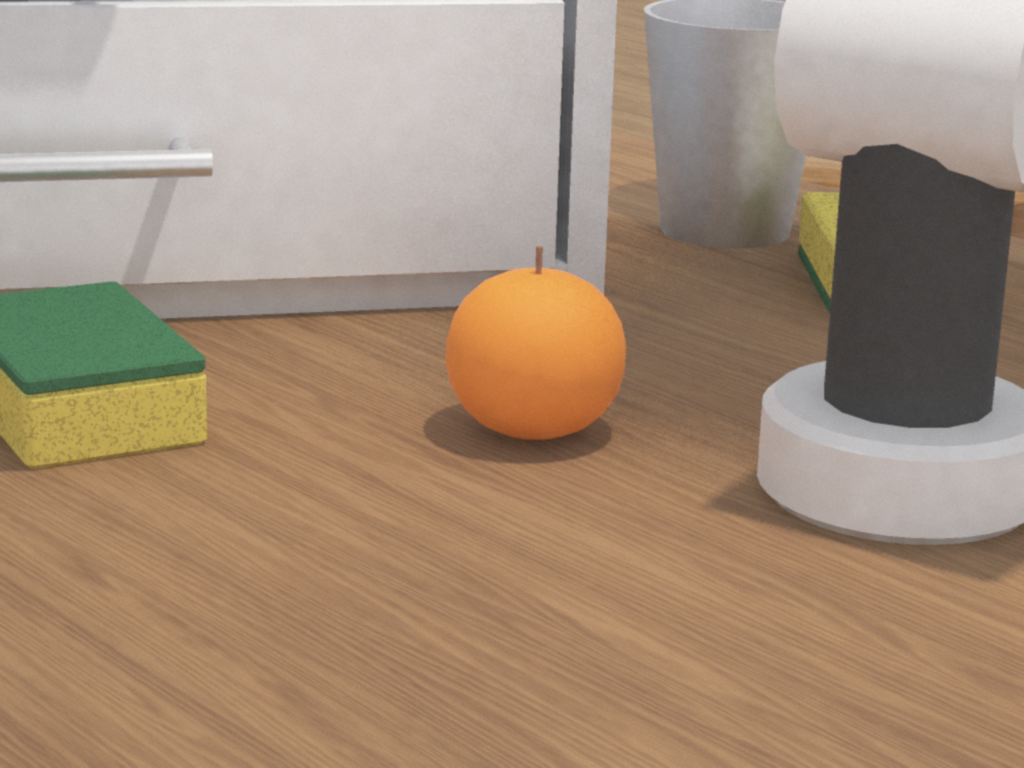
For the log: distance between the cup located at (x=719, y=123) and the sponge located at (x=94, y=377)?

38.5 cm.

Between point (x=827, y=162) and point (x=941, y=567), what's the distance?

203.8 cm.

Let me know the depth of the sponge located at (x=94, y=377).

77.6 cm.

